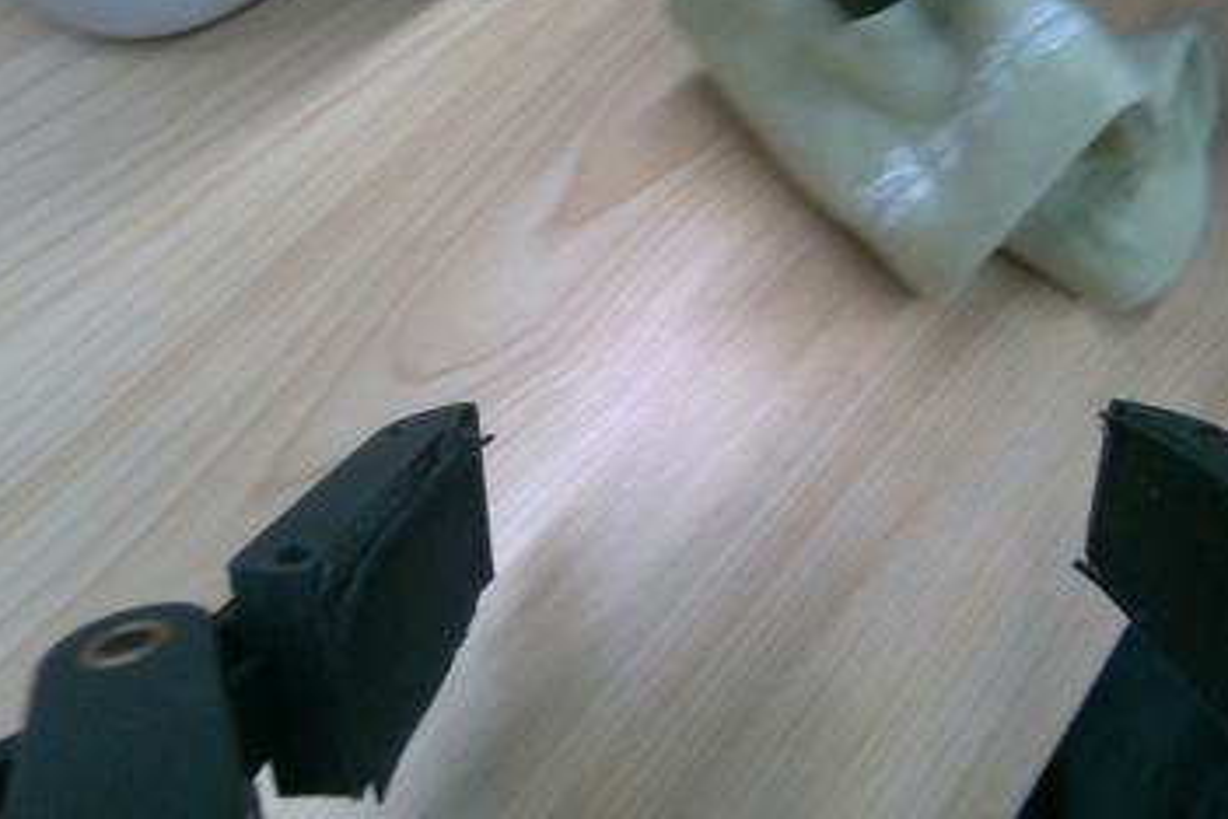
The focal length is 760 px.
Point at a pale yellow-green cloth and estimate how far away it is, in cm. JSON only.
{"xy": [981, 127], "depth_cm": 13.7}
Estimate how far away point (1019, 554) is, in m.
0.136
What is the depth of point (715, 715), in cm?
12.3
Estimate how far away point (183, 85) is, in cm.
15.7
